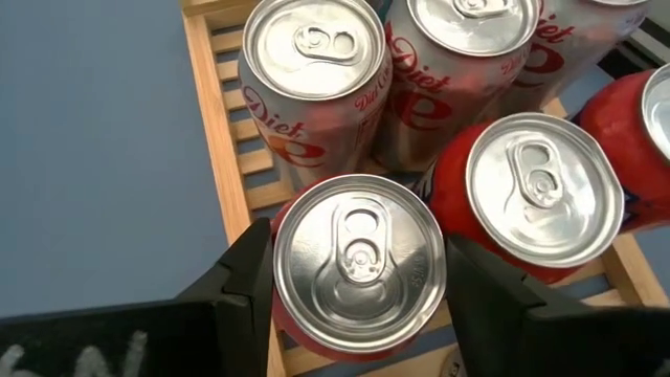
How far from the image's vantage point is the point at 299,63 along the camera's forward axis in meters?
0.129

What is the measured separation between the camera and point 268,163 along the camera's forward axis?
0.828 ft

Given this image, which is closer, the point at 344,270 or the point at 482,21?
the point at 344,270

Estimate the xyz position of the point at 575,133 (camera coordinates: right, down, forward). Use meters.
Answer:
(0.087, -0.021, 0.125)

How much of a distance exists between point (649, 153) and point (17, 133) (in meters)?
0.415

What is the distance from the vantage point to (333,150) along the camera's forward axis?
0.152 m

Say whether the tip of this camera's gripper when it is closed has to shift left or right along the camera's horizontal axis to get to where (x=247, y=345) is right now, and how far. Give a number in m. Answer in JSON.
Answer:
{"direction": "left", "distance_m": 0.026}

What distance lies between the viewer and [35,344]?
0.108ft

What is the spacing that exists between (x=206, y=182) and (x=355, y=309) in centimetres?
20.5

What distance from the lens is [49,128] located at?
28.3 cm

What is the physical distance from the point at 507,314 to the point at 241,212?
7.40 inches

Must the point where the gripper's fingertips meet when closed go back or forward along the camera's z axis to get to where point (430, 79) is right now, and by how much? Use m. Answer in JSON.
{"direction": "forward", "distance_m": 0.033}

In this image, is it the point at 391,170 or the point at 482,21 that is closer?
the point at 482,21

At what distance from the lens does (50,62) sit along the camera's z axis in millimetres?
303

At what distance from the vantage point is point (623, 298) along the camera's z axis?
0.222m

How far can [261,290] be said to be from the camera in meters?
0.064

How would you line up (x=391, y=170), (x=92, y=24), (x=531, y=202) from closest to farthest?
(x=531, y=202) < (x=391, y=170) < (x=92, y=24)

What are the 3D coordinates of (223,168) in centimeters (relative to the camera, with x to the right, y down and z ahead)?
(-8.2, -1.6, 23.7)

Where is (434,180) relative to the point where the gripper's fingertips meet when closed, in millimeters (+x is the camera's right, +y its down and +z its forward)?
(27, -23, 27)

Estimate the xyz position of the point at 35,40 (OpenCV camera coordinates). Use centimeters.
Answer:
(-28.0, -13.9, 30.9)

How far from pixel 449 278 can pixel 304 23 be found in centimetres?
10.8

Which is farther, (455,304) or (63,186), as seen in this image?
(63,186)

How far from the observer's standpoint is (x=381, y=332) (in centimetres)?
9.4

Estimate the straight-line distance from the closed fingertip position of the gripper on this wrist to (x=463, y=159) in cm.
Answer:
5.0

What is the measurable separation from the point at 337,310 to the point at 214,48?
24.8 cm

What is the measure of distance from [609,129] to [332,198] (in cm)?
11.6

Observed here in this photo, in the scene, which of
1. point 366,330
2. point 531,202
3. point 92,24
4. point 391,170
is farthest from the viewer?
point 92,24
